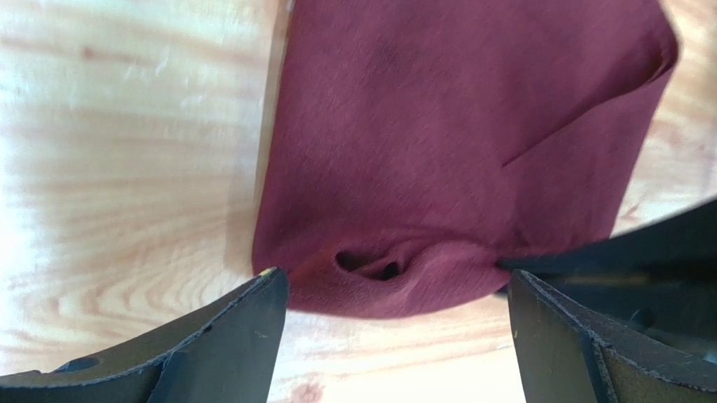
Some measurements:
**Question:** Is the maroon fabric near (475, 76) to the gripper's left or to its right? Reply in plain English.
**Answer:** With the gripper as reference, the maroon fabric near (475, 76) sits to the right.

**Question:** how far ahead of the gripper tips is the maroon fabric near (475, 76) along its axis
Give it in inches. Reply in plain English.
**Answer:** Along the tool axis, the maroon fabric near (475, 76) sits beyond the tool tip by 4.7 in.

